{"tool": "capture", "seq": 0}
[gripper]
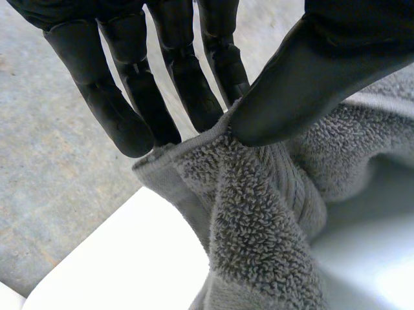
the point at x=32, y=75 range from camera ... 22 inches
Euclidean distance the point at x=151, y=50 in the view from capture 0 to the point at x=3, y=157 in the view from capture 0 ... 16 inches
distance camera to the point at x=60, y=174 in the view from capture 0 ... 23 inches
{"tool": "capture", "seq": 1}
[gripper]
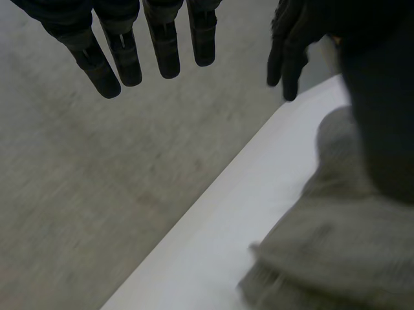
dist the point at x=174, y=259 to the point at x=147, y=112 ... 16 inches
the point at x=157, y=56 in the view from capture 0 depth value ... 26 inches
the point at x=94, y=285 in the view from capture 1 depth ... 23 inches
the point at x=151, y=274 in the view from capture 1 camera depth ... 20 inches
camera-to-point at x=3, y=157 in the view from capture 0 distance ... 21 inches
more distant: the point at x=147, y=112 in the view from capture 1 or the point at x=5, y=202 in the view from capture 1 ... the point at x=147, y=112 in the view from capture 1
